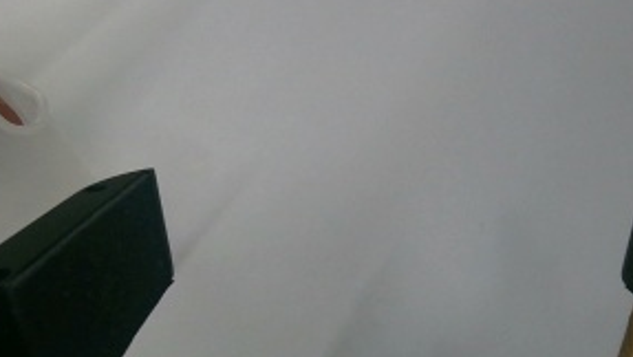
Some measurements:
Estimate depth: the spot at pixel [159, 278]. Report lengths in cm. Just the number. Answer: 9.1
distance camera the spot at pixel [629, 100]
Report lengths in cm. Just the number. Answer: 17.6
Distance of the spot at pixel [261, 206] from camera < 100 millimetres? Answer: No
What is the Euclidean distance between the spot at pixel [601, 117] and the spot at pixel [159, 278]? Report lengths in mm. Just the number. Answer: 166
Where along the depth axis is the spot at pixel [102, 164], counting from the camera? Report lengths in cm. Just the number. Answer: 21.9
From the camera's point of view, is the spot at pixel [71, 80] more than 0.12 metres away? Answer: Yes
